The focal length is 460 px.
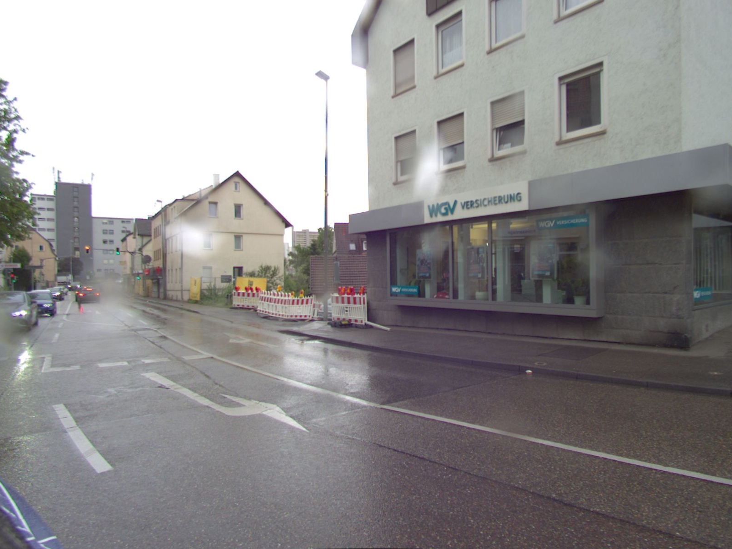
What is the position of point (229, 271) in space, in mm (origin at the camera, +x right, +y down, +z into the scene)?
(-12643, -282, 42428)

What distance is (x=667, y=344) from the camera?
8.69 m

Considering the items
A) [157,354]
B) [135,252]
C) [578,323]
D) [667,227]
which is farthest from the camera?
[135,252]

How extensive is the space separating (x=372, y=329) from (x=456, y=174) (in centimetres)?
547

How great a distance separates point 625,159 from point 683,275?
253cm

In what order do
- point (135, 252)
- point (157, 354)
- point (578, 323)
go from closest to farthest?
1. point (578, 323)
2. point (157, 354)
3. point (135, 252)

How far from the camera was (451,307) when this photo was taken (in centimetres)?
1253

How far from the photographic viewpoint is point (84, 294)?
145 feet

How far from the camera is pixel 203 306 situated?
1331 inches

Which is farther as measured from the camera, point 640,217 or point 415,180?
point 415,180

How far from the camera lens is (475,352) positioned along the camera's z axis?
31.9 ft

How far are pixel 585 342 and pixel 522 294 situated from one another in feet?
8.80

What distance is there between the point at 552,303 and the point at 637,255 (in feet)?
6.39

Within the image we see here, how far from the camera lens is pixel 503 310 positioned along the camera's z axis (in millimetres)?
11211

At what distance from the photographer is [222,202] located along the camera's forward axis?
42180 millimetres

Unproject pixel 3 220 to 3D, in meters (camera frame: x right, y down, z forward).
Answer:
(-21.29, -3.08, 27.12)

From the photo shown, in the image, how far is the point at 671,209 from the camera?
859cm

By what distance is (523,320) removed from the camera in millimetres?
11171

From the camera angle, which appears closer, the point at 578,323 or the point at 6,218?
the point at 578,323

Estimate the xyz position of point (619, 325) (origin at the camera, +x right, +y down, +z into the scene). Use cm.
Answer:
(525, 101, 938)

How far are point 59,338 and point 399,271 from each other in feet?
36.0

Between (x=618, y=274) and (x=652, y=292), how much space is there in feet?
2.38

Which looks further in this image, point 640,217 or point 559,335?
point 559,335
